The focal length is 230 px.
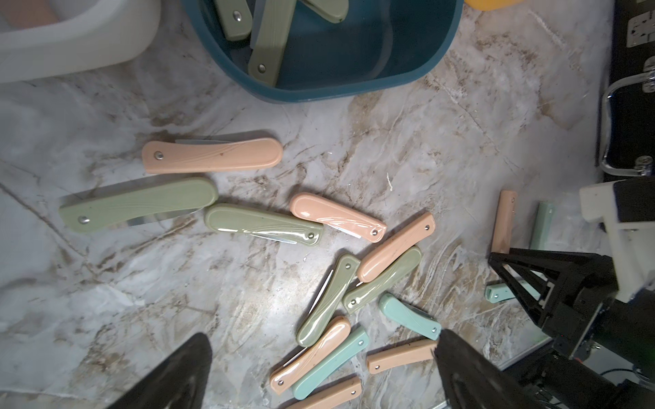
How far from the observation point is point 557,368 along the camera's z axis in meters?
0.348

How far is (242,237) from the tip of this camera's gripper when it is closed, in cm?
13.1

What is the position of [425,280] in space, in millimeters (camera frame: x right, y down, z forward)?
(119, 74, 267)

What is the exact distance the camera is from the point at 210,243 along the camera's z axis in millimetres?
194

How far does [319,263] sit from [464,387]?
0.517ft

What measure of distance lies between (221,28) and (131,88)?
7.3 centimetres

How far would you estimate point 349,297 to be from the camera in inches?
9.17

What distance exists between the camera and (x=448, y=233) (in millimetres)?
262

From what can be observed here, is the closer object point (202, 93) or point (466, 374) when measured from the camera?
point (466, 374)

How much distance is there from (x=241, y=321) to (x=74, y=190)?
0.514 ft

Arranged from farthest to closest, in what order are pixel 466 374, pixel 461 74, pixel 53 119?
pixel 461 74 → pixel 53 119 → pixel 466 374

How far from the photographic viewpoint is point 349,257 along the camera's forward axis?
0.223m

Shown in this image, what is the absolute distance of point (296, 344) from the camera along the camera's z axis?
0.775 feet

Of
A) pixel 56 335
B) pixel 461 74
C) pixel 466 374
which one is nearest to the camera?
pixel 466 374

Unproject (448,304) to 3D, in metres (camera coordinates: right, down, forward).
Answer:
(0.156, 0.107, 0.285)

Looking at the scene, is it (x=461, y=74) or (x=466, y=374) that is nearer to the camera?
(x=466, y=374)

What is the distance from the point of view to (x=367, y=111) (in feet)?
0.679

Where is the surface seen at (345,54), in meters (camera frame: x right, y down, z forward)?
(0.019, -0.122, 0.189)

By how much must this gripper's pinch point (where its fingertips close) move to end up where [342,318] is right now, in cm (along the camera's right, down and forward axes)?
(2.0, 5.2, 14.2)

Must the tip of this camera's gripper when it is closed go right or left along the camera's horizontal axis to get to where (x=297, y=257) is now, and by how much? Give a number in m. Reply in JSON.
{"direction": "left", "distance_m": 0.024}

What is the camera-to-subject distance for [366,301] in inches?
9.43

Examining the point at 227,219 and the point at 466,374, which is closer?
the point at 466,374

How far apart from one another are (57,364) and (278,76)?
0.272 meters

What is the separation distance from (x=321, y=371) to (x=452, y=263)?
18.6 centimetres

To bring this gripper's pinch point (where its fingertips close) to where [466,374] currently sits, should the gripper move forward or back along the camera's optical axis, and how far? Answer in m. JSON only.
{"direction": "back", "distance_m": 0.021}

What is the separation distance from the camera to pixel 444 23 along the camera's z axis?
5.73 inches

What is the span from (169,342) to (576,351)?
1.153 ft
